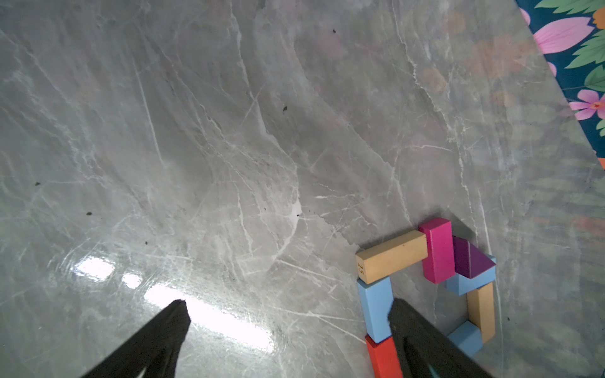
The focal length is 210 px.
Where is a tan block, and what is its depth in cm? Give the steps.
Location: (391, 258)
Endpoints: (357, 270), (426, 243)
Span in pixels = √((426 − 357)² + (270 − 243)²) = 74 px
Real span ≈ 7.8 cm
Distance = focal length × real span ÷ span in pixels = 210 × 7.8 ÷ 74 = 22.1 cm
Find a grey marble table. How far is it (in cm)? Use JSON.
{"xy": [229, 131], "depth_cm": 16.1}
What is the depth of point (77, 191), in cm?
13.7
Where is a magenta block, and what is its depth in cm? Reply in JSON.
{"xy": [437, 250], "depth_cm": 22.3}
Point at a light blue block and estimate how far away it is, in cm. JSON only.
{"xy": [375, 309], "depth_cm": 20.6}
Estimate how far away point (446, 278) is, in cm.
23.1
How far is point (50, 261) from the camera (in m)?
0.137
